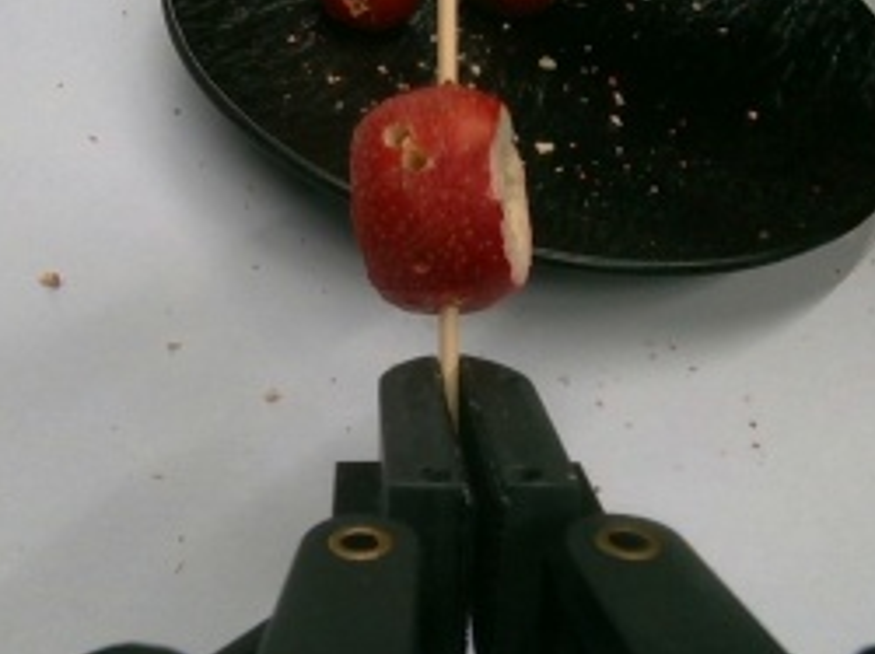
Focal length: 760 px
> With the gripper opened to 0.03 m, will the red fruit at pixel (x=439, y=218) fit between the fingers?
Yep
> How far are the red fruit at pixel (x=439, y=218) and the black plate at pixel (x=701, y=85) from each other?
Approximately 0.176 m
